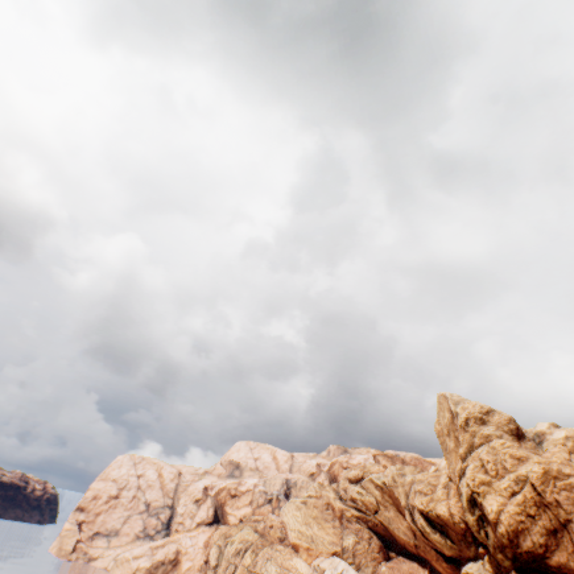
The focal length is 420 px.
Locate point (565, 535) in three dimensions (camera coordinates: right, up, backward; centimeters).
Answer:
(3332, -3001, -5221)

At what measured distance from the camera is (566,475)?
2173 inches

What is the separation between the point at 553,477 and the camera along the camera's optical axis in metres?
54.9

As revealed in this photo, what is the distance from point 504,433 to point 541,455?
5.75 metres

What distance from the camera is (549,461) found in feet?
195

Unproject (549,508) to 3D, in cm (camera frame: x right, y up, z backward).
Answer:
(3222, -2752, -5342)

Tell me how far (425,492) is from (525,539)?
27.7 metres

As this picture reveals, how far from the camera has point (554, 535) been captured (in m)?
52.6

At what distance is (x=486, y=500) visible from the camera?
57.5m

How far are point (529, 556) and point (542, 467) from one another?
10537mm

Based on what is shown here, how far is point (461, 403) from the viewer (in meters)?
73.8

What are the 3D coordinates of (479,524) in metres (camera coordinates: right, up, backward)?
(26.39, -32.96, -59.53)

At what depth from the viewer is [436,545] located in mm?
78459

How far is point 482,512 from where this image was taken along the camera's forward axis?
5862 centimetres

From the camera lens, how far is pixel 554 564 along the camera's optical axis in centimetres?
5164
